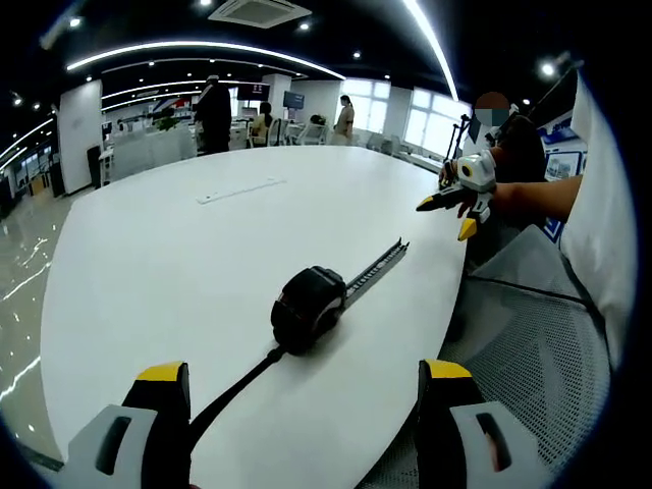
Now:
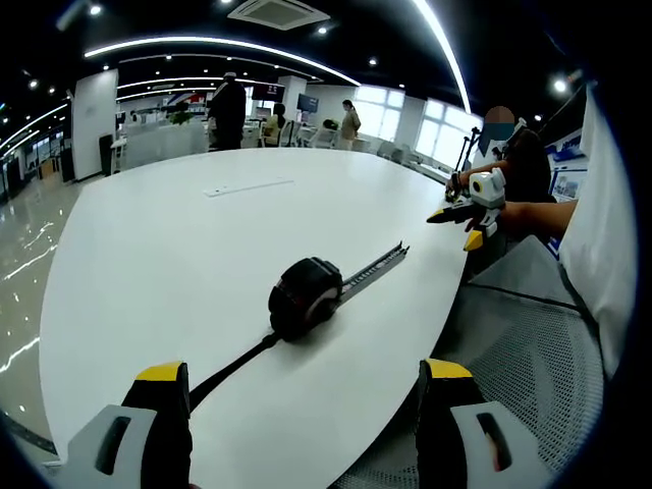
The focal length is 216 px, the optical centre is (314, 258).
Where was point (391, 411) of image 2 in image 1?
[402, 414]
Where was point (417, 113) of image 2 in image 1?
[404, 103]
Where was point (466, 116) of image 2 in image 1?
[453, 104]
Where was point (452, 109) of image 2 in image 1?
[439, 97]
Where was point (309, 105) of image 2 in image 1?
[295, 102]
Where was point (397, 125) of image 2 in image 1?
[385, 117]
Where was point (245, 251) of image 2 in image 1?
[241, 260]
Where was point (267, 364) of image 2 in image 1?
[274, 379]
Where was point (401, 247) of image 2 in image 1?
[401, 243]
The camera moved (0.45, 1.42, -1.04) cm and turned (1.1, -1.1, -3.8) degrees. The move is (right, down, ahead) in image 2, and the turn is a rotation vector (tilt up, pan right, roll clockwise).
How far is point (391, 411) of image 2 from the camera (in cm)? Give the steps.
In image 1: (402, 414)
Lens distortion: too large to triangulate
Depth by eye ≈ 17.9 cm
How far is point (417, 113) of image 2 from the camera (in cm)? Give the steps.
In image 1: (404, 103)
Lens distortion: too large to triangulate
Depth by eye ≈ 426.8 cm
